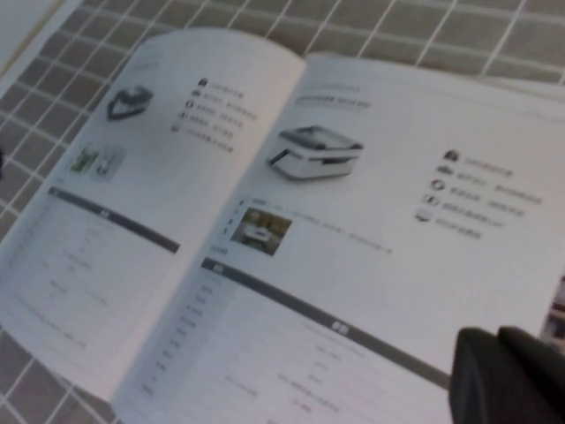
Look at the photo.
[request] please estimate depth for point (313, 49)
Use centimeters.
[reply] 43.0 cm
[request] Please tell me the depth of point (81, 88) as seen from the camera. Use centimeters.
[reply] 52.2 cm
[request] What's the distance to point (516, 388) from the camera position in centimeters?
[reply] 9.0 cm
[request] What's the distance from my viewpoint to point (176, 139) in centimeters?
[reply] 40.0 cm
